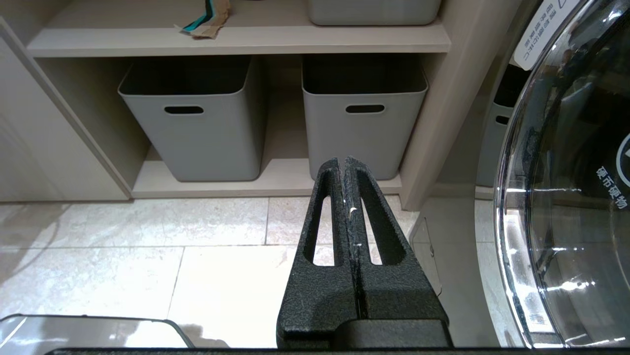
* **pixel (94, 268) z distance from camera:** 0.76 m
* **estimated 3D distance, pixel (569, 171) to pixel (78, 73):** 0.84 m
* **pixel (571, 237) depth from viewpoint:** 0.34 m
